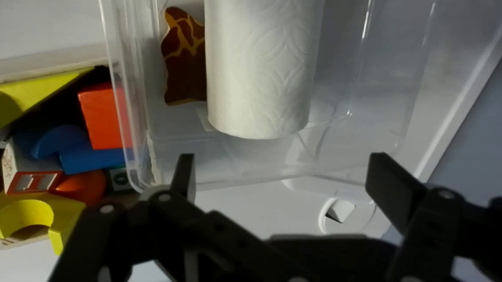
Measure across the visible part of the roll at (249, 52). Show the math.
Real size: about 7.6 cm
Edges: (206, 52), (317, 52)
Size in the image = 317 - 206 = 111 px
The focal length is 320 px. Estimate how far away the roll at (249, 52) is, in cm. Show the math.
Depth = focal length * real size / size in the image = 320 * 7.6 / 111 = 21.9 cm
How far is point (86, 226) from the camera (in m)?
0.100
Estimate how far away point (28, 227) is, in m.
0.256
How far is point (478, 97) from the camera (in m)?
0.390
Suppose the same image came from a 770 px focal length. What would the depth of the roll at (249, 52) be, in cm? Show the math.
Depth = focal length * real size / size in the image = 770 * 7.6 / 111 = 52.7 cm
